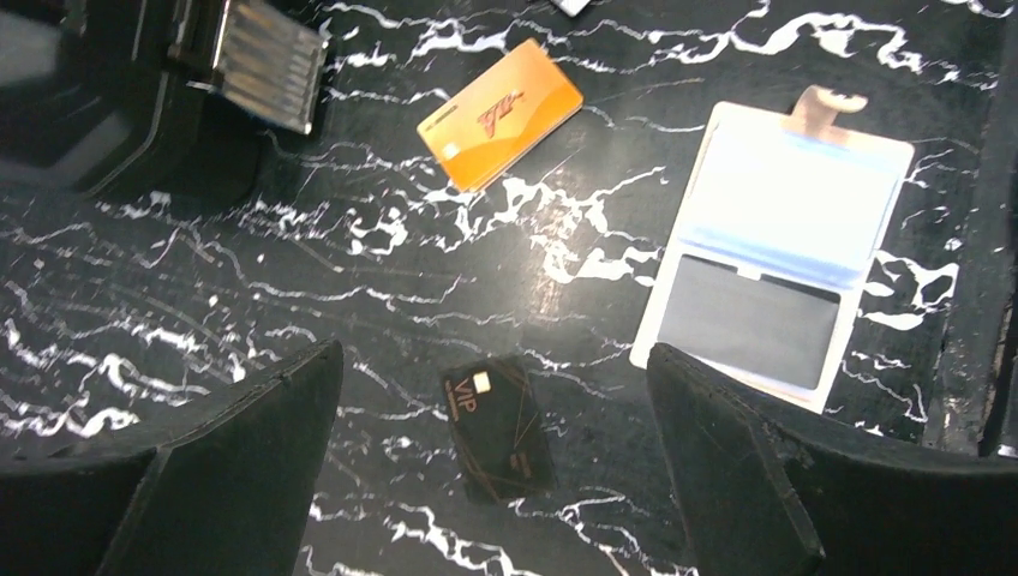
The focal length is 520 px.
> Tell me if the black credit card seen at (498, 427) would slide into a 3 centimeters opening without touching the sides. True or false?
false
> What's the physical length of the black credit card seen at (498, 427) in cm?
8.5 centimeters
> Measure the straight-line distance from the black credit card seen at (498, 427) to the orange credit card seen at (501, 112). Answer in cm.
19.5 centimeters
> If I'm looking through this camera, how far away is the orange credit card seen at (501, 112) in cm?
32.2 centimeters
